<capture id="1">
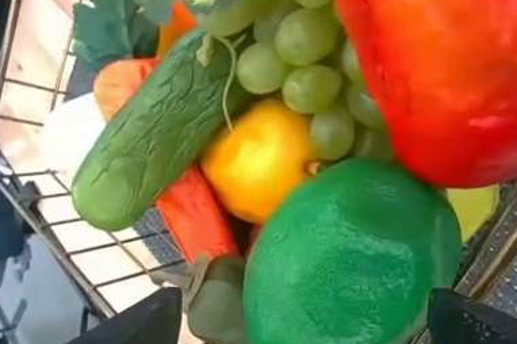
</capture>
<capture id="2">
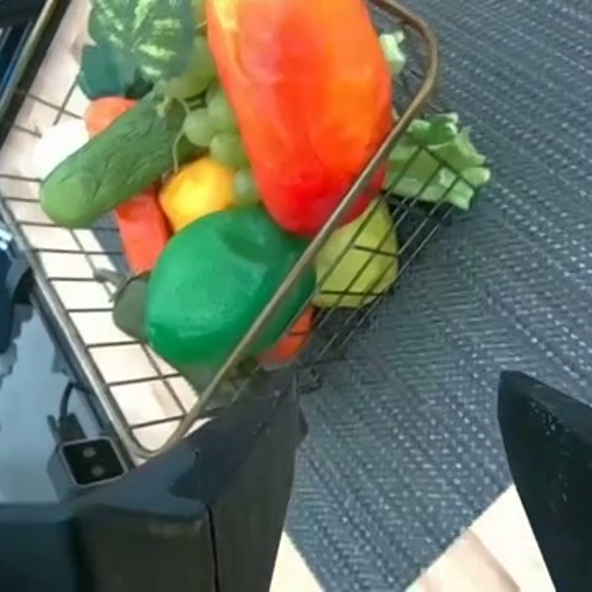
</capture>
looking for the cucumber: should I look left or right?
left
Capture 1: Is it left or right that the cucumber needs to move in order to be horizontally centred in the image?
right
